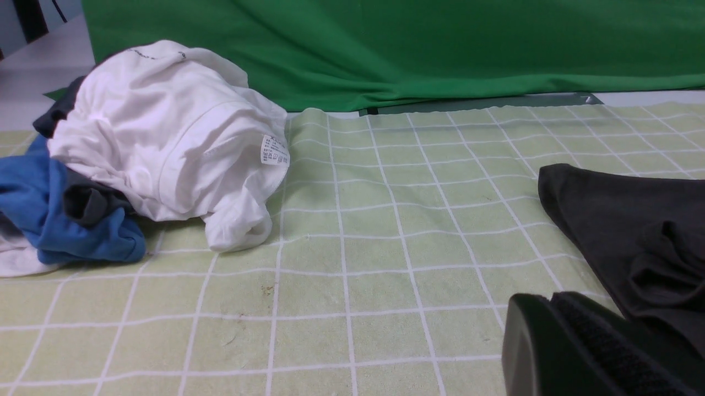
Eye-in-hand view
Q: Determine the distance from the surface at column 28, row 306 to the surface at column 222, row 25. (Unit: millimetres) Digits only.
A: 349
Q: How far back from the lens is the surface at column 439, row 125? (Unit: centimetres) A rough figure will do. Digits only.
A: 56
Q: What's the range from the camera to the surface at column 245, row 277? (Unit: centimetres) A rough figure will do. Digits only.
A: 35
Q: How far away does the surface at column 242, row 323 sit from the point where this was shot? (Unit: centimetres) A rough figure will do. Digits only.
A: 32
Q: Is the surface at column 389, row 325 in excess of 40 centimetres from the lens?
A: no
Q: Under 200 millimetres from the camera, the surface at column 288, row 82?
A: no
